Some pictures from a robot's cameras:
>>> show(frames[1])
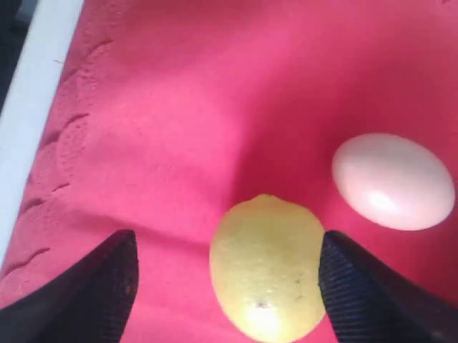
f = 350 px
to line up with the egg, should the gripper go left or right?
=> Right.
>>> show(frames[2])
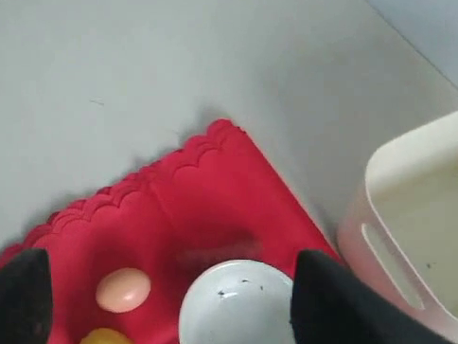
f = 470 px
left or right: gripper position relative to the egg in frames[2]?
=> Right.
